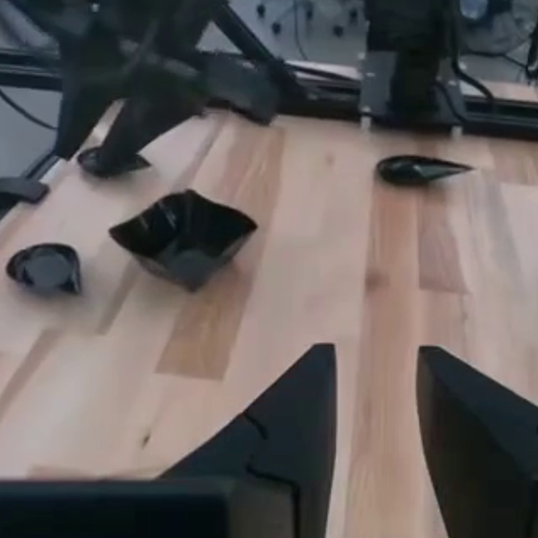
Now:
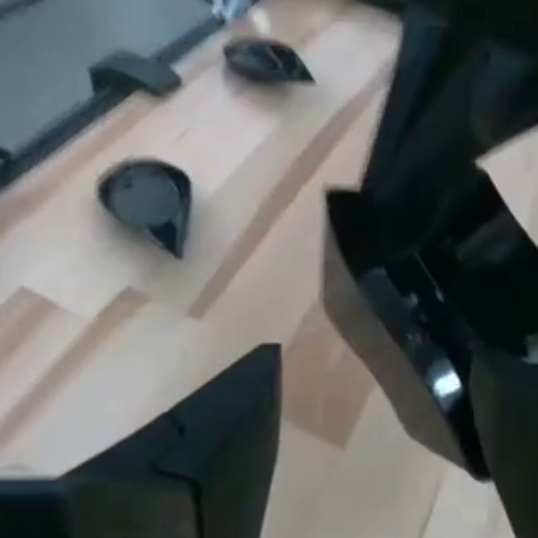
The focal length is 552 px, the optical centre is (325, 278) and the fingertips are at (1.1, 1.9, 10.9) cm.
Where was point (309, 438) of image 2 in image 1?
[199, 381]
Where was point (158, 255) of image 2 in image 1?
[63, 304]
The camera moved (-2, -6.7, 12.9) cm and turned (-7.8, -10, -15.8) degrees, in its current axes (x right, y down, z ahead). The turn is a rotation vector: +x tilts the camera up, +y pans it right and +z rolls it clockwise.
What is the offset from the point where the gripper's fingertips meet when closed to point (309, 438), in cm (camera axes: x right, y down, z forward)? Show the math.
Same point in image 1: (199, 381)
Lens distortion: small
Without the rotation = (199, 381) rotated by (7.8, 10, 15.8) degrees = (285, 280)
Disparity in y = 280 - 438 = -158 px
Pixels from centre = 280 - 278 = 2 px
Depth = (focal length × move down - pixels from centre × move ahead) / disparity = (552 × (-6.7) - 2 × 12.9) / (-158) = (-3698.4 - 25.8) / (-158) = -3724.2 / (-158) = 23.6 cm
Right of the camera = (x - centre x) × depth / focal length = (309 - 325) × 23.6 / 552 = -0.7 cm
Down from the camera = (y - centre y) × depth / focal length = (438 - 278) × 23.6 / 552 = 6.8 cm
From the fingertips = (right, down, depth) - fingertips = (-0.7, 6.8, 23.6) - (1.1, 1.9, 10.9) = (-1.8, 4.9, 12.7) cm
Between the fingers? no
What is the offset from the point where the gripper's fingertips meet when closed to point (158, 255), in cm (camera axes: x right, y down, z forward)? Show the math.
Same point in image 1: (63, 304)
Lens distortion: small
Without the rotation = (63, 304) rotated by (7.8, 10, 15.8) degrees = (183, 174)
Disparity in y = 174 - 255 = -81 px
Pixels from centre = 174 - 278 = -104 px
Depth = (focal length × move down - pixels from centre × move ahead) / disparity = (552 × (-6.7) - (-104) × 12.9) / (-81) = (-3698.4 - (-1341.6)) / (-81) = -2356.8 / (-81) = 29.1 cm
Right of the camera = (x - centre x) × depth / focal length = (158 - 325) × 29.1 / 552 = -8.8 cm
Down from the camera = (y - centre y) × depth / focal length = (255 - 278) × 29.1 / 552 = -1.2 cm
From the fingertips = (right, down, depth) - fingertips = (-8.8, -1.2, 29.1) - (1.1, 1.9, 10.9) = (-9.9, -3.1, 18.2) cm
Between the fingers? no
